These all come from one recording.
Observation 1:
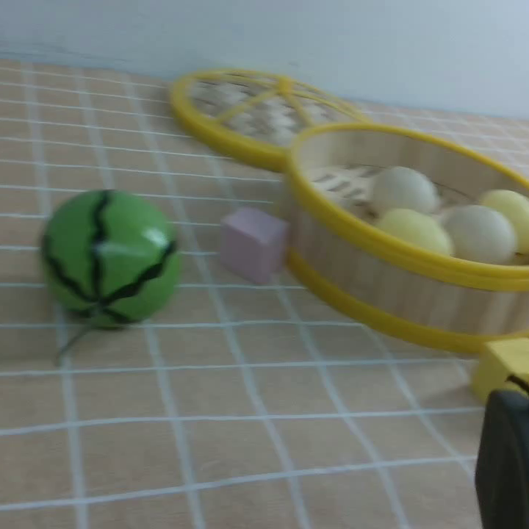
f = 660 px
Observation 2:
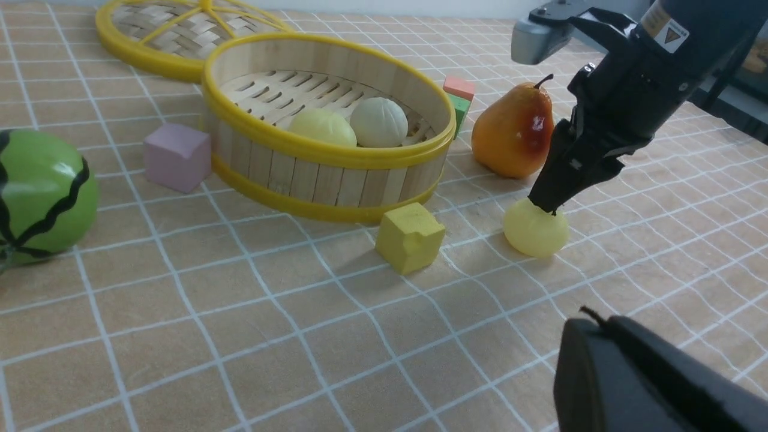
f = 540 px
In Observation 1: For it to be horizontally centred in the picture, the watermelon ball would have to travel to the right.
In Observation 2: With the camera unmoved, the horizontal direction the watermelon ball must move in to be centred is right.
